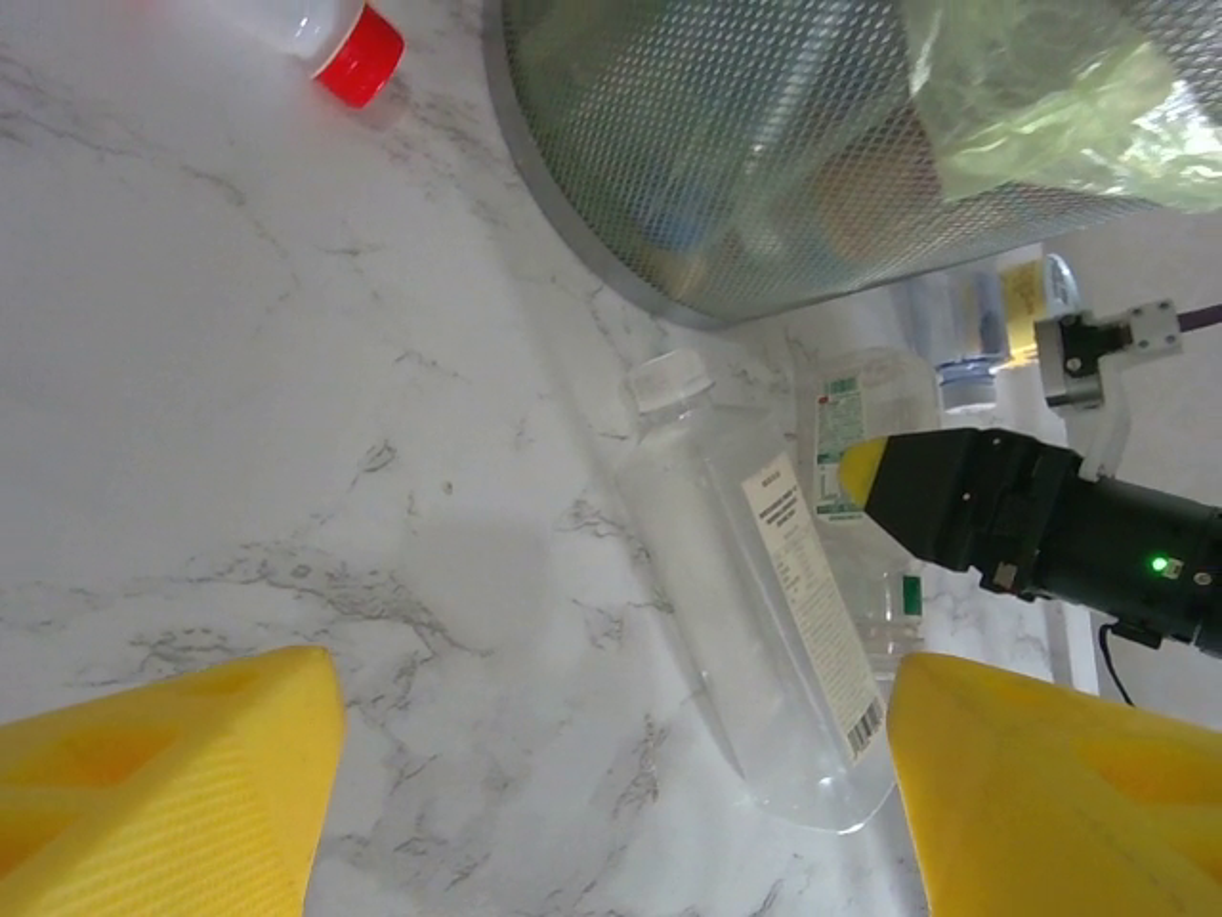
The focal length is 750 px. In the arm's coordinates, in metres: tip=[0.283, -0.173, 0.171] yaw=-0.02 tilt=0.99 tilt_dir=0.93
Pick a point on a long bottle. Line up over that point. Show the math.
Long bottle: pixel (711, 488)
Where the gripper would land: (247, 650)
Error right in the image ≈ 0.150 m
Error up in the image ≈ 0.062 m
Image right, in the arm's axes = (cos(yaw), sin(yaw)) = (cos(-0.02), sin(-0.02)) = (1.000, -0.020)
Image up, in the arm's axes = (-sin(yaw), cos(yaw)) = (0.020, 1.000)
Move = error right × image right + error up × image up = 0.150 × (1.000, -0.020) + 0.062 × (0.020, 1.000) = (0.151, 0.059) m
Target = tip + move = (0.283, -0.173) + (0.151, 0.059) = (0.434, -0.114) m
Distance to move = √(0.151² + 0.059²) = 0.162 m
Lined up before the move (within 0.02 m)? 0.162 ≥ 0.02, so no
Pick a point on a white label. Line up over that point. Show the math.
White label: pixel (774, 495)
Where the gripper would land: (247, 650)
Error right in the image ≈ 0.169 m
Error up in the image ≈ 0.059 m
Image right, in the arm's axes = (cos(yaw), sin(yaw)) = (cos(-0.02), sin(-0.02)) = (1.000, -0.020)
Image up, in the arm's axes = (-sin(yaw), cos(yaw)) = (0.020, 1.000)
Move = error right × image right + error up × image up = 0.169 × (1.000, -0.020) + 0.059 × (0.020, 1.000) = (0.170, 0.056) m
Target = tip + move = (0.283, -0.173) + (0.170, 0.056) = (0.453, -0.117) m
Distance to move = √(0.170² + 0.056²) = 0.179 m
Lined up before the move (within 0.02 m)? 0.179 ≥ 0.02, so no
